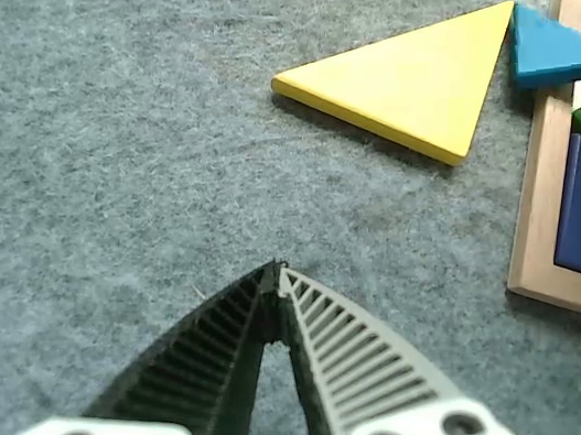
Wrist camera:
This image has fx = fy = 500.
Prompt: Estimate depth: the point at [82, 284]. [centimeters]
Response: About 14.9 centimeters

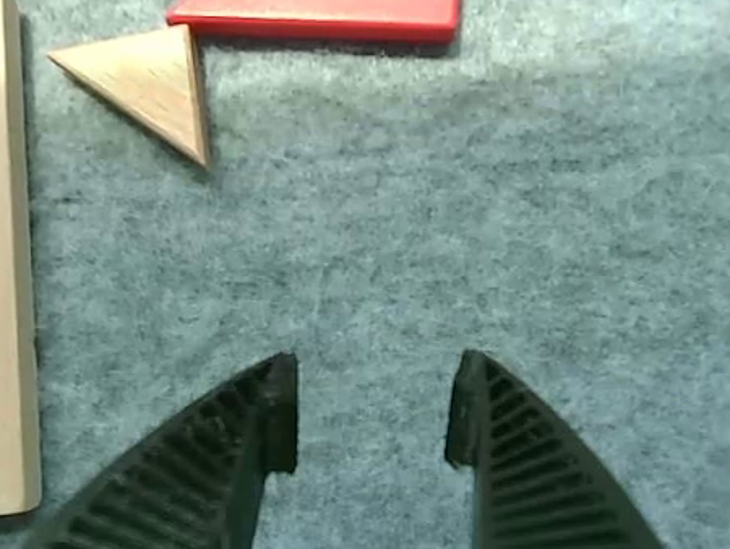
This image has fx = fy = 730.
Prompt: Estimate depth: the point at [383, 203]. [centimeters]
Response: About 17.1 centimeters

